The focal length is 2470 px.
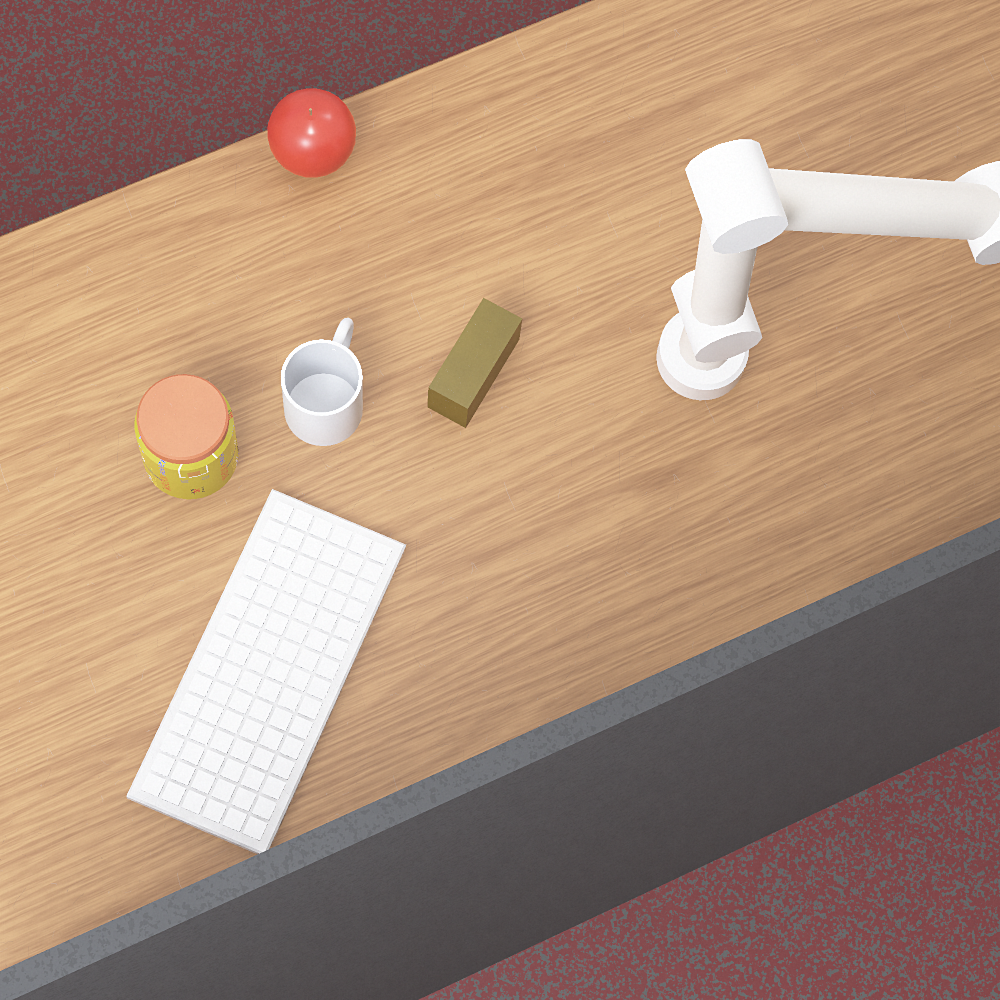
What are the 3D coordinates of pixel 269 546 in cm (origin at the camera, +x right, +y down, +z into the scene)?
(-20.3, 4.1, 217.3)

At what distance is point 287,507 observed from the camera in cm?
218.4

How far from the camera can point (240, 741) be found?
6.948 feet

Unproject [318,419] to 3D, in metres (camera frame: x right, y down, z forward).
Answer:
(-0.158, -0.070, 2.155)

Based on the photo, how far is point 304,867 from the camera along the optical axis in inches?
63.11

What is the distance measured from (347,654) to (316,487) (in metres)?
0.16

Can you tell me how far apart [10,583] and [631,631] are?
54.8cm

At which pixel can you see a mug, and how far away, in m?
(323, 389), 2.234 m

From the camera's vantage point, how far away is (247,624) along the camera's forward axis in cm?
215.3

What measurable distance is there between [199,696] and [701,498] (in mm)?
482

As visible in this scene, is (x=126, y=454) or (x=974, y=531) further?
(x=126, y=454)

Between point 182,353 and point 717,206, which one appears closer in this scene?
point 717,206

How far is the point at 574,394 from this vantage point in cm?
224.9

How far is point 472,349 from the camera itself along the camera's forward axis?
220.2cm

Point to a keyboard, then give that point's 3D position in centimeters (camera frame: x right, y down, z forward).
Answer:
(267,673), at (-20.2, 15.0, 214.0)

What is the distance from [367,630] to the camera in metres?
2.16

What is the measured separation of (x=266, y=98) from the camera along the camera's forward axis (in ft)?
9.88

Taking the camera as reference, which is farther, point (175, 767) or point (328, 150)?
point (328, 150)

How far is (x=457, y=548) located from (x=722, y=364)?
292mm
